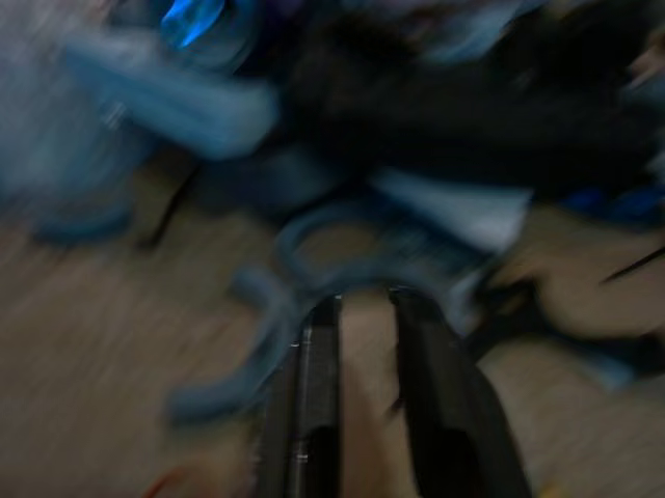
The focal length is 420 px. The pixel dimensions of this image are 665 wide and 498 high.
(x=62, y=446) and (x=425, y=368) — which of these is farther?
(x=62, y=446)

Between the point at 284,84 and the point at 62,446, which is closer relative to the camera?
the point at 62,446

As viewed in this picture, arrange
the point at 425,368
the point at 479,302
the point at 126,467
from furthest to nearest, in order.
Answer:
the point at 479,302, the point at 126,467, the point at 425,368

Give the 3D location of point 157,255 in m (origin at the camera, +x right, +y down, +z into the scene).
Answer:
(-0.096, 0.006, 0.229)

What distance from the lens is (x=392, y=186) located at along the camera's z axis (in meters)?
0.220

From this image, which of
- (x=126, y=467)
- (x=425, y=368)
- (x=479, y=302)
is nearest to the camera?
(x=425, y=368)

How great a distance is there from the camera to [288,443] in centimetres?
6.3

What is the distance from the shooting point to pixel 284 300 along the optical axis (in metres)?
0.191

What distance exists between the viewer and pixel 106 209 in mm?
244

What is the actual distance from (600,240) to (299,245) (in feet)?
0.543

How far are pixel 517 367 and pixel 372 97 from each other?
136 mm

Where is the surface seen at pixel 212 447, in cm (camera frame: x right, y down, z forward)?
(-4.0, 6.8, 14.0)

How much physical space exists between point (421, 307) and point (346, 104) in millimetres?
137

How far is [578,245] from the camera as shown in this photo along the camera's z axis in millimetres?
229

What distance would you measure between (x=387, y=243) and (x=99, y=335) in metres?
0.142

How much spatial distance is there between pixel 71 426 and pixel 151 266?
9.2 centimetres

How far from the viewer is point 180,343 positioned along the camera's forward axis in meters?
0.180

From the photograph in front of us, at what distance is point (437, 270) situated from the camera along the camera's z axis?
20.3 cm

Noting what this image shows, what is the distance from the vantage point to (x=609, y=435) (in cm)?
14.1

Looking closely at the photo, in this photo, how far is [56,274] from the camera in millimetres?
219

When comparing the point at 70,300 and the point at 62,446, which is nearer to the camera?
the point at 62,446

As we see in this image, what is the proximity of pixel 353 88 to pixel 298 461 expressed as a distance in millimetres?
178

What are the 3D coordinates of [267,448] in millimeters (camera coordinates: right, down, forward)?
(-10, 31, 65)
